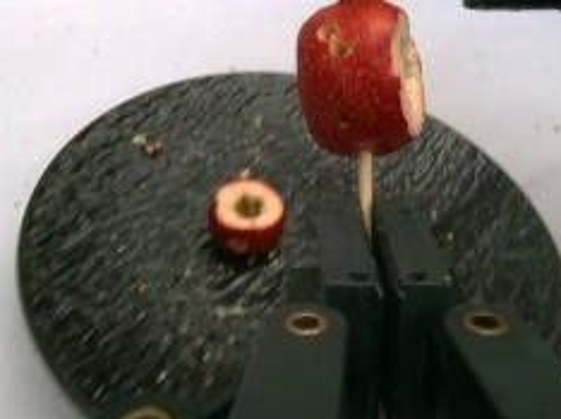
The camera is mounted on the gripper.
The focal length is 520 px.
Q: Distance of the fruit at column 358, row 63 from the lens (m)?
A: About 0.086 metres.
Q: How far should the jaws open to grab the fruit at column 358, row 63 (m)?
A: About 0.022 metres.
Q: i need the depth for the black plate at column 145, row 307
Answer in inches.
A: About 6.9 inches.
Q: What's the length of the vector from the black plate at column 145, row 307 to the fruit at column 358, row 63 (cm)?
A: About 12.3 centimetres.
